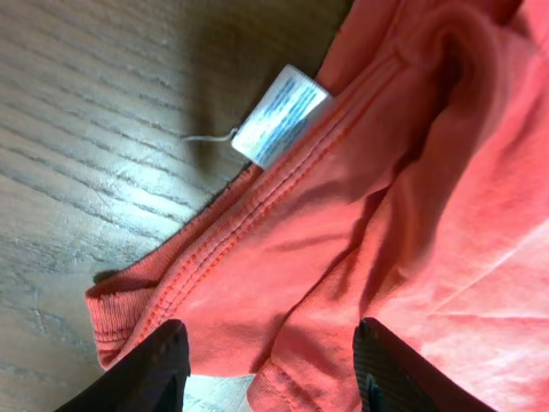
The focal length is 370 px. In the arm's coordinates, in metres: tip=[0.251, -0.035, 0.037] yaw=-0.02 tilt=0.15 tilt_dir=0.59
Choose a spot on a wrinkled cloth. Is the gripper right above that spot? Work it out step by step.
Wrinkled cloth: pixel (437, 219)
Where the gripper would land: (254, 253)
Error right in the image ≈ 0.062 m
Error up in the image ≈ 0.016 m
Image right, in the arm's axes = (cos(yaw), sin(yaw)) = (cos(-0.02), sin(-0.02)) = (1.000, -0.020)
Image up, in the arm's axes = (-sin(yaw), cos(yaw)) = (0.020, 1.000)
Move = error right × image right + error up × image up = 0.062 × (1.000, -0.020) + 0.016 × (0.020, 1.000) = (0.062, 0.015) m
Goal = tip + move = (0.251, -0.035) + (0.062, 0.015) = (0.313, -0.020) m
Distance to move = √(0.062² + 0.015²) = 0.064 m
Lined up (within 0.02 m)? 0.064 ≥ 0.02, so no
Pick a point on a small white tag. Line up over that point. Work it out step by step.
Small white tag: pixel (289, 107)
Where the gripper would land: (254, 253)
Error right in the image ≈ 0.013 m
Error up in the image ≈ 0.052 m
Image right, in the arm's axes = (cos(yaw), sin(yaw)) = (cos(-0.02), sin(-0.02)) = (1.000, -0.020)
Image up, in the arm's axes = (-sin(yaw), cos(yaw)) = (0.020, 1.000)
Move = error right × image right + error up × image up = 0.013 × (1.000, -0.020) + 0.052 × (0.020, 1.000) = (0.014, 0.052) m
Goal = tip + move = (0.251, -0.035) + (0.014, 0.052) = (0.265, 0.017) m
Distance to move = √(0.014² + 0.052²) = 0.054 m
Already lined up (within 0.02 m)? 0.054 ≥ 0.02, so no
